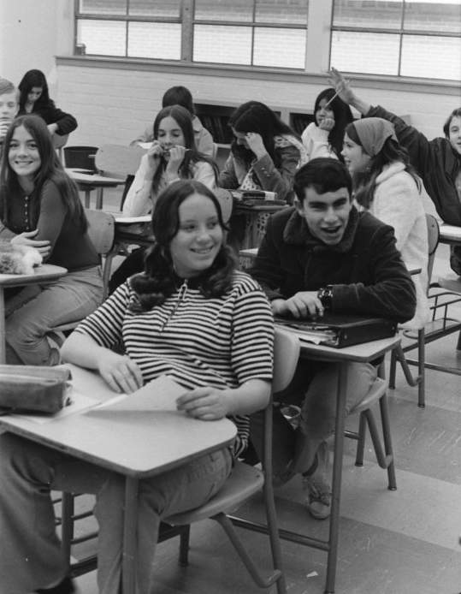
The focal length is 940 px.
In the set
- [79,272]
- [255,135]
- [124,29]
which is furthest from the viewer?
[124,29]

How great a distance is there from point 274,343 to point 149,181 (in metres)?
2.71

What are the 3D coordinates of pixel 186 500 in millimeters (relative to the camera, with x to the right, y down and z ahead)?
(-94, 430, 1982)

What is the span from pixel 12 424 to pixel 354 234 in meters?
1.29

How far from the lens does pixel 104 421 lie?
1.85 m

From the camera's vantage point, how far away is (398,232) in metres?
3.72

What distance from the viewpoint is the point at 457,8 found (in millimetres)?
7988

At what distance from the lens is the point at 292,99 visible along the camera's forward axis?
8.77m

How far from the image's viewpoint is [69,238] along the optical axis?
3.71 meters

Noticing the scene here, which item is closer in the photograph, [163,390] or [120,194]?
[163,390]

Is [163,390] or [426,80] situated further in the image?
[426,80]

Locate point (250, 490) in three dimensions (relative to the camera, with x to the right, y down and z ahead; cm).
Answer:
(4, 44, 212)

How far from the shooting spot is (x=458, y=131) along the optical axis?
5.14 m

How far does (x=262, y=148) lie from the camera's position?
210 inches

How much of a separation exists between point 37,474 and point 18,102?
6114mm

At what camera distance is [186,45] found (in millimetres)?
9477

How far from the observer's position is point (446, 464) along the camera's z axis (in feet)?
11.0

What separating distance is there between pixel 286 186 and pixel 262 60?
4.11 meters

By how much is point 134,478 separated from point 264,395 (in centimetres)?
47

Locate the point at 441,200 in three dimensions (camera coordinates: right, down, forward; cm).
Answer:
(116, -53, 513)

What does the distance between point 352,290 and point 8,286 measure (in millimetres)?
1226

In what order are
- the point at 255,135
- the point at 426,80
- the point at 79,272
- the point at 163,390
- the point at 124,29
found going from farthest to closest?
1. the point at 124,29
2. the point at 426,80
3. the point at 255,135
4. the point at 79,272
5. the point at 163,390

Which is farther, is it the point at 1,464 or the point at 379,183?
the point at 379,183
